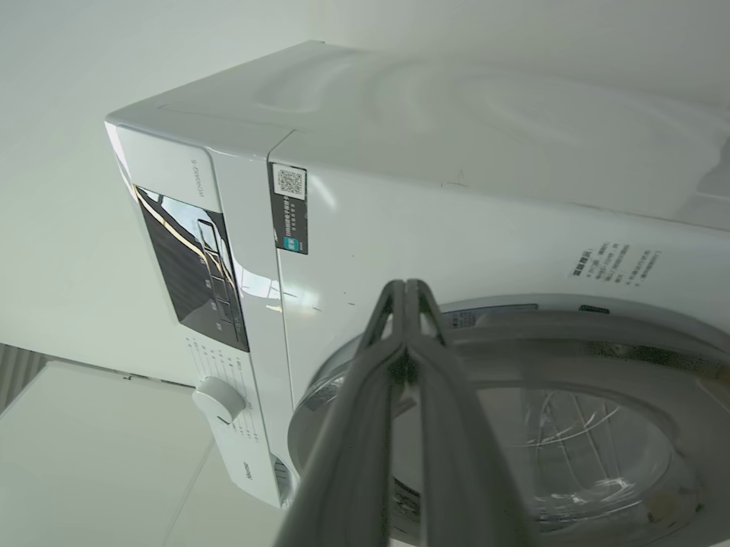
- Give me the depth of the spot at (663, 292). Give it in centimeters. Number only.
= 23.7
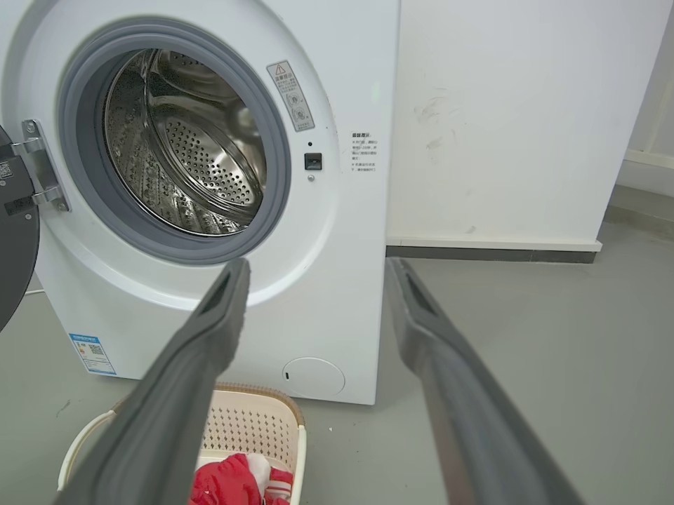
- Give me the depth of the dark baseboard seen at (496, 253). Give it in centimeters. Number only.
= 111.3
